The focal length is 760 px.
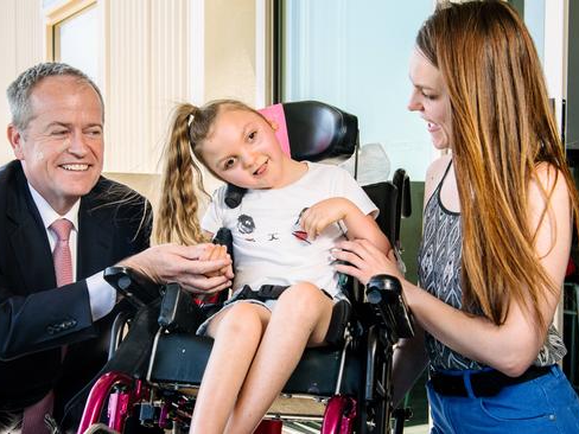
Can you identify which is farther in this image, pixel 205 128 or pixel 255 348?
pixel 205 128

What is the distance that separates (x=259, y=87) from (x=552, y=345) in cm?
258

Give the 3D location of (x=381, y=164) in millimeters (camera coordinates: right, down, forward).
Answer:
(338, -194, 2815)

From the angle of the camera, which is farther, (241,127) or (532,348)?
(241,127)

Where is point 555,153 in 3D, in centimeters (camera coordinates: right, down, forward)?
(43, -10, 125)

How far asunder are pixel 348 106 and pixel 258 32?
2.68ft

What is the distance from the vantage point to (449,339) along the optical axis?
124cm

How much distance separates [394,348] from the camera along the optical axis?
1605 mm

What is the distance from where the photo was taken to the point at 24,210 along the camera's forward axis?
1657 mm

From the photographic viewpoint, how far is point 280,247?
5.46 feet

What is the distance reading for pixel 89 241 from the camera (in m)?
1.75

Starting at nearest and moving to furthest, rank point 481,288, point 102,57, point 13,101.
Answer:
point 481,288 → point 13,101 → point 102,57

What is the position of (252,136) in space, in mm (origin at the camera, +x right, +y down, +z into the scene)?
(-85, -181, 1721)

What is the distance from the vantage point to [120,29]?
4.52 meters

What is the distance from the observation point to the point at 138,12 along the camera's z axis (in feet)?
13.9

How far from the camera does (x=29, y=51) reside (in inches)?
240

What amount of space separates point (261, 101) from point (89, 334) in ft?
7.62

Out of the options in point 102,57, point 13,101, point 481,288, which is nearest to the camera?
point 481,288

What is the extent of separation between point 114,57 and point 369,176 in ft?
7.77

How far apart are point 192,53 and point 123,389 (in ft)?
8.51

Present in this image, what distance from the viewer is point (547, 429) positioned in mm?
1240

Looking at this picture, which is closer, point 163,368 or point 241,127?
point 163,368

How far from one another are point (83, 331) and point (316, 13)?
7.67ft
